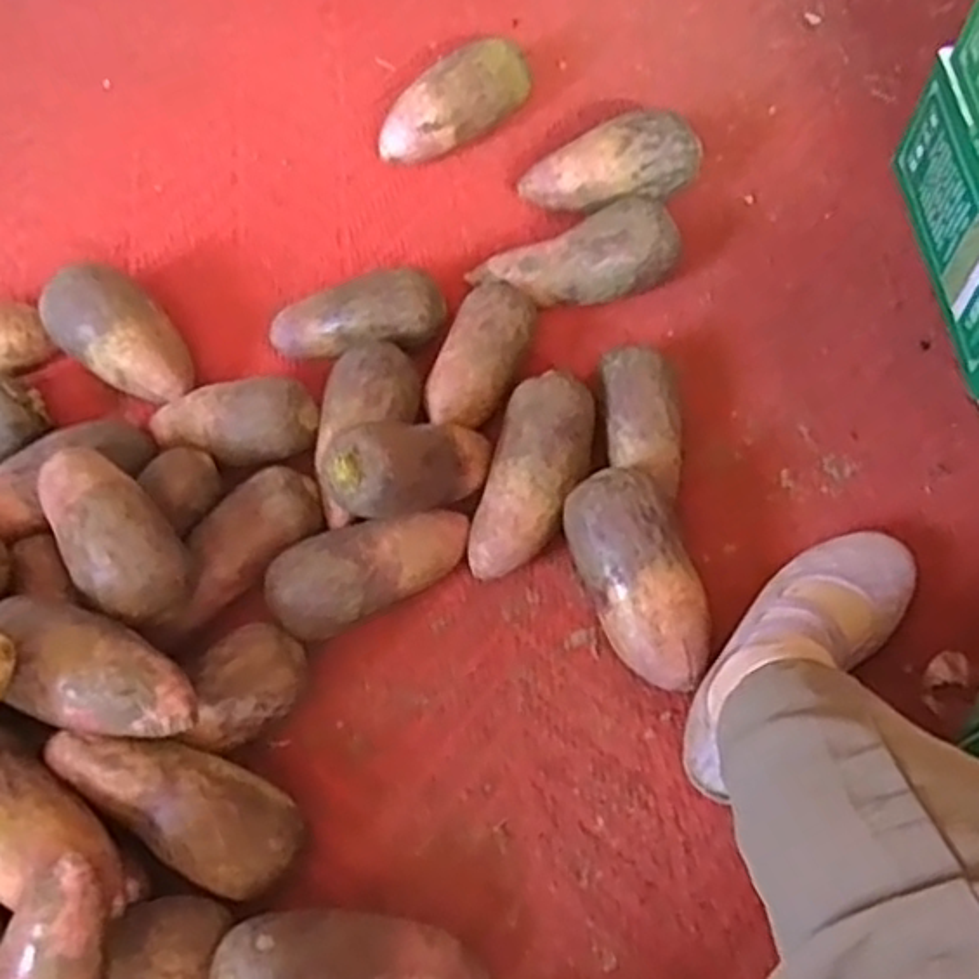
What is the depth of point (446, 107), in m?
0.936
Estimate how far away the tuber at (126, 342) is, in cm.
84.9
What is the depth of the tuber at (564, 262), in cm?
88.4
